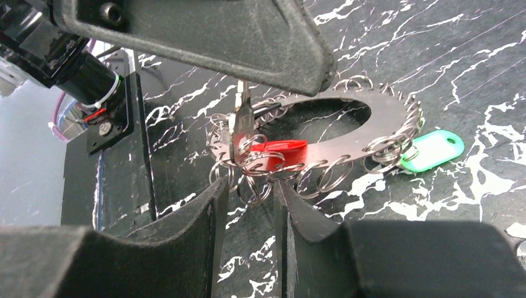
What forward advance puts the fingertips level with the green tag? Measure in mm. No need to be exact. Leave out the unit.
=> 35
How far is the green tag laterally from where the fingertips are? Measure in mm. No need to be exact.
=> 127 right
